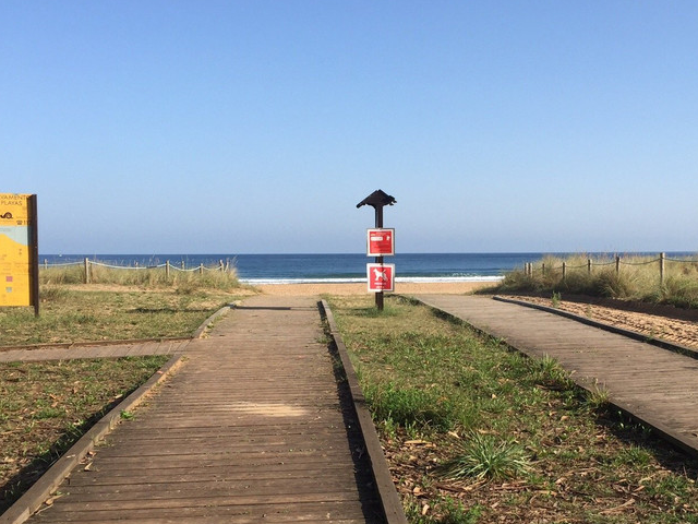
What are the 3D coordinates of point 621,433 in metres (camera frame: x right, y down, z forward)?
(2.44, 1.54, 7.64)

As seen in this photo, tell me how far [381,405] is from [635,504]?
3.13 metres

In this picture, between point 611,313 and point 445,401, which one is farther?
point 611,313

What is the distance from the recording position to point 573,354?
12.6m

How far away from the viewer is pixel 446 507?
578cm

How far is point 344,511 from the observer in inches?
214

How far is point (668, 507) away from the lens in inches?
222

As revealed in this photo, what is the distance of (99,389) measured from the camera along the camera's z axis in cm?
1042

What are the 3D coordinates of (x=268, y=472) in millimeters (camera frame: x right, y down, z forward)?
(-588, 1544, 6403)

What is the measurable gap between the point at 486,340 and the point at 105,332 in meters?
7.16

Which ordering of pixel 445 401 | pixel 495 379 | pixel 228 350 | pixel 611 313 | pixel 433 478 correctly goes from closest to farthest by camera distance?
1. pixel 433 478
2. pixel 445 401
3. pixel 495 379
4. pixel 228 350
5. pixel 611 313

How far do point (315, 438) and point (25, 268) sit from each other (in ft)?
48.7

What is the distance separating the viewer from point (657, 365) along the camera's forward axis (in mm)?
11440

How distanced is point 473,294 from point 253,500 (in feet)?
87.5

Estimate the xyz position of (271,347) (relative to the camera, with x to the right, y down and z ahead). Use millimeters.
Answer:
(-1216, 1353, 13828)

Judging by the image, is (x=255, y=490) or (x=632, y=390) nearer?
(x=255, y=490)

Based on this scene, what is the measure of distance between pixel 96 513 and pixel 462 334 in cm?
1065

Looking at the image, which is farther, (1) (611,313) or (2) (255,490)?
(1) (611,313)

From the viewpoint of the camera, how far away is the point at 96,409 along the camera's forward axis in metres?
9.19

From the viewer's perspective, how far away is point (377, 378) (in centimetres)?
1049

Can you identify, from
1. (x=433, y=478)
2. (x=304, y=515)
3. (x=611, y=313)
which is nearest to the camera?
(x=304, y=515)

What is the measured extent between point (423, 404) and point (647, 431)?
81.3 inches

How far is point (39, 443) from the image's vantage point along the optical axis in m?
7.88
